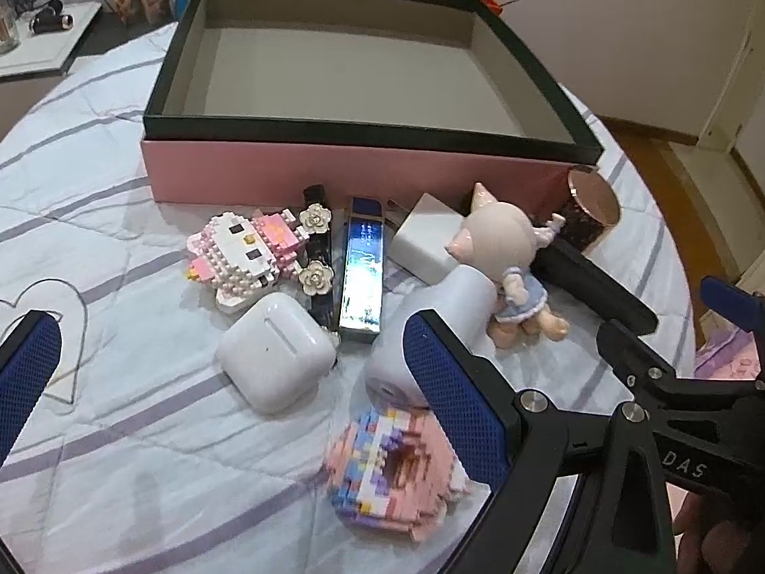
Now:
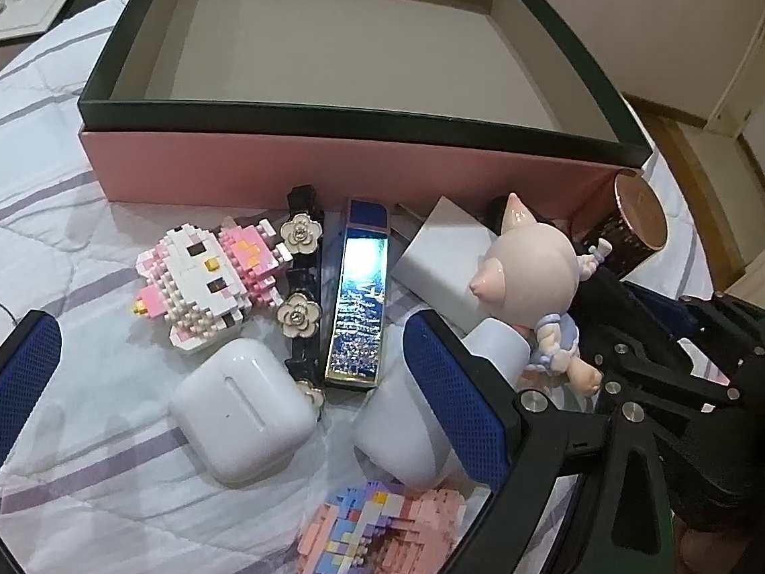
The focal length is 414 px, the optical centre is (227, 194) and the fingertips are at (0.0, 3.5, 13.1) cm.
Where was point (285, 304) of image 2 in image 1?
[305, 270]
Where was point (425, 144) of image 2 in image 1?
[414, 150]
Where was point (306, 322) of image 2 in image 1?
[322, 282]
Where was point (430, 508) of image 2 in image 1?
[432, 423]
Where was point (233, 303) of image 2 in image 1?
[267, 267]
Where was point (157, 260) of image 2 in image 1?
[205, 238]
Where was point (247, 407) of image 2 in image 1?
[283, 341]
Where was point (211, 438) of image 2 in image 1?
[252, 373]
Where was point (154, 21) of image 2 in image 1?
[187, 55]
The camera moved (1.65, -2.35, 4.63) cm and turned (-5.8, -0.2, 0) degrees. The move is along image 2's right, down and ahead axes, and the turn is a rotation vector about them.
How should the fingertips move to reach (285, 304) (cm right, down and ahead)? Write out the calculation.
In image 1: (305, 270)
Lens distortion: small
With the camera's turn undone = (305, 270) rotated by (5.8, 0.2, 0) degrees = (305, 227)
Disparity in y = 227 - 304 = -77 px
Pixels from centre = 227 - 194 = 33 px
Depth = (focal length × move down - pixels from centre × move ahead) / disparity = (414 × (-2.35) - 33 × 4.63) / (-77) = (-972.9 - 152.79) / (-77) = -1125.69 / (-77) = 14.6 cm
Right of the camera = (x - centre x) × depth / focal length = (285 - 227) × 14.6 / 414 = 2.0 cm
Down from the camera = (y - centre y) × depth / focal length = (304 - 194) × 14.6 / 414 = 3.9 cm
From the fingertips = (right, down, depth) - fingertips = (2.0, 3.9, 14.6) - (0.0, 3.5, 13.1) = (2.0, 0.4, 1.5) cm
Is that point where the fingertips would close? maybe
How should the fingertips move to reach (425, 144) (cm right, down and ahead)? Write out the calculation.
In image 1: (414, 150)
Lens distortion: large, but it has little effect on this depth
With the camera's turn undone = (414, 150) rotated by (5.8, 0.2, 0) degrees = (419, 107)
Disparity in y = 107 - 144 = -37 px
Pixels from centre = 107 - 194 = -87 px
Depth = (focal length × move down - pixels from centre × move ahead) / disparity = (414 × (-2.35) - (-87) × 4.63) / (-37) = (-972.9 - (-402.81)) / (-37) = -570.09 / (-37) = 15.4 cm
Right of the camera ≈ 8.0 cm
Down from the camera ≈ -2.0 cm
From the fingertips = (right, down, depth) - fingertips = (8.0, -2.0, 15.4) - (0.0, 3.5, 13.1) = (8.0, -5.5, 2.3) cm
Is that point where the fingertips would close? no
